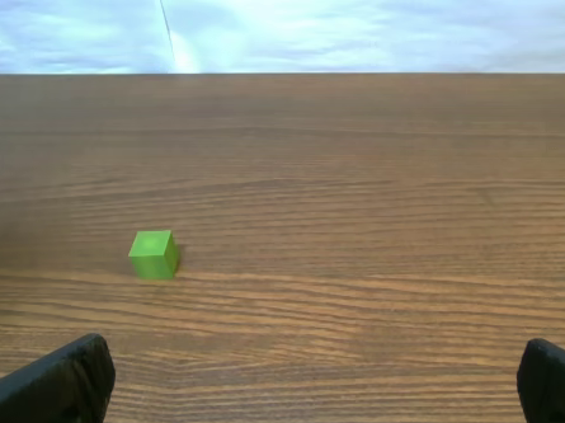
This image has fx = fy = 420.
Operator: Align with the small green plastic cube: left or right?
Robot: Left
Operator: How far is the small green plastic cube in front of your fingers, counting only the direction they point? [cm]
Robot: 18.8 centimetres
